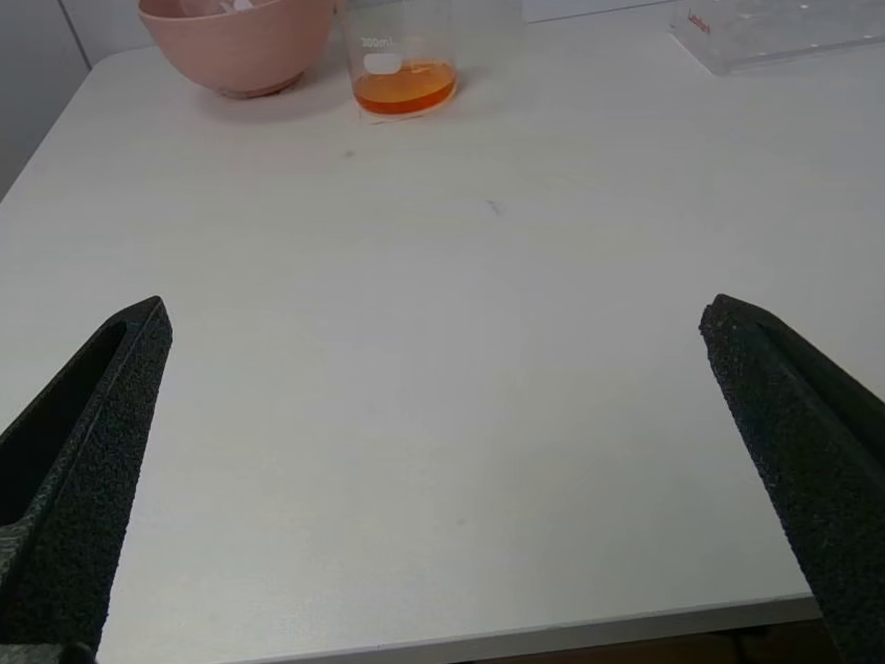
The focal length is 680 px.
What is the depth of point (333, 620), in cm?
22.0
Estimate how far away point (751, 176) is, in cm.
34.7
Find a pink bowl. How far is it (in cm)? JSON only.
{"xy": [243, 52], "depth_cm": 46.8}
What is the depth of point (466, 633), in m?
0.212
